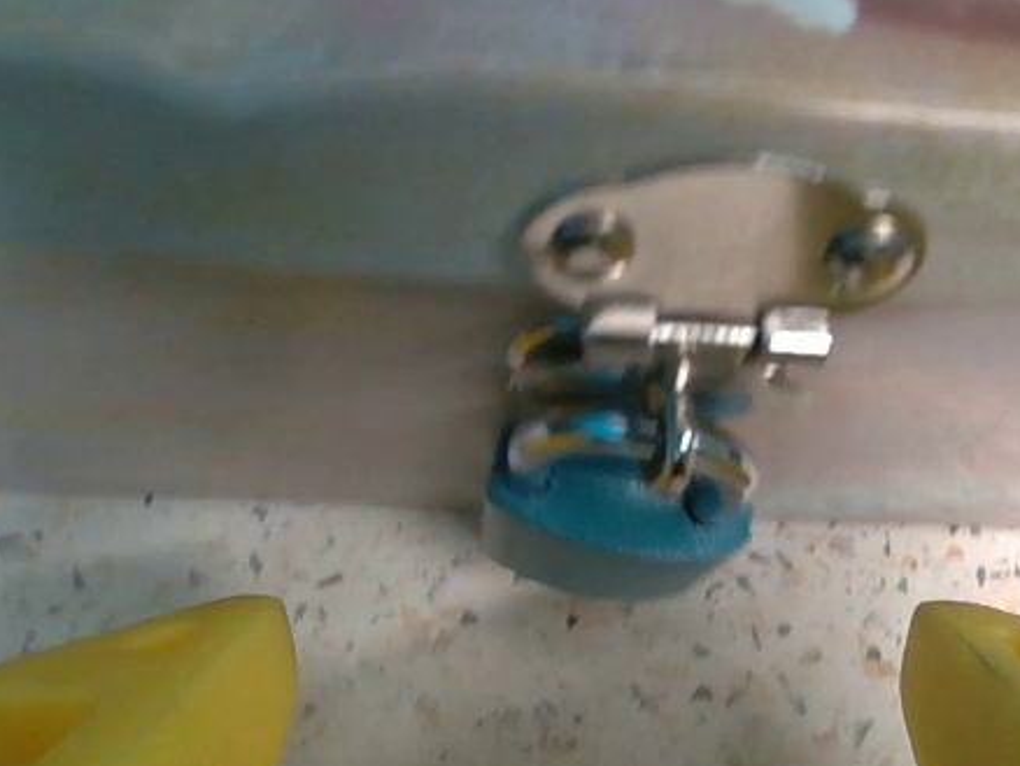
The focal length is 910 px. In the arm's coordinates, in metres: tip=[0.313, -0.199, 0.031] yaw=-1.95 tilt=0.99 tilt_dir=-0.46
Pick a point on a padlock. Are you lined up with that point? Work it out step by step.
Padlock: at (615, 504)
Spot straight below the gripper: (575, 676)
Gap right in the image: about -0.001 m
Gap up in the image: about 0.008 m
Image right, in the arm's axes = (cos(yaw), sin(yaw)) = (cos(-1.95), sin(-1.95)) = (-0.370, -0.929)
Image up, in the arm's axes = (-sin(yaw), cos(yaw)) = (0.929, -0.370)
Move = gap right * image right + gap up * image up = -0.001 * (-0.370, -0.929) + 0.008 * (0.929, -0.370) = (0.008, -0.002) m
Goal = tip + move = (0.313, -0.199) + (0.008, -0.002) = (0.321, -0.201) m
Length of the move = sqrt(0.008^2 + (-0.002)^2) = 0.008 m
Lined up (within 0.02 m)? 0.008 < 0.02, so yes
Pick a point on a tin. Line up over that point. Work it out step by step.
Tin: at (192, 38)
Spot straight below the gripper: (575, 676)
Gap right in the image: about -0.028 m
Gap up in the image: about 0.017 m
Image right, in the arm's axes = (cos(yaw), sin(yaw)) = (cos(-1.95), sin(-1.95)) = (-0.370, -0.929)
Image up, in the arm's axes = (-sin(yaw), cos(yaw)) = (0.929, -0.370)
Move = gap right * image right + gap up * image up = -0.028 * (-0.370, -0.929) + 0.017 * (0.929, -0.370) = (0.026, 0.020) m
Goal = tip + move = (0.313, -0.199) + (0.026, 0.020) = (0.339, -0.179) m
Length of the move = sqrt(0.026^2 + 0.020^2) = 0.033 m
Lined up before the move (within 0.02 m)? 0.033 >= 0.02, so no
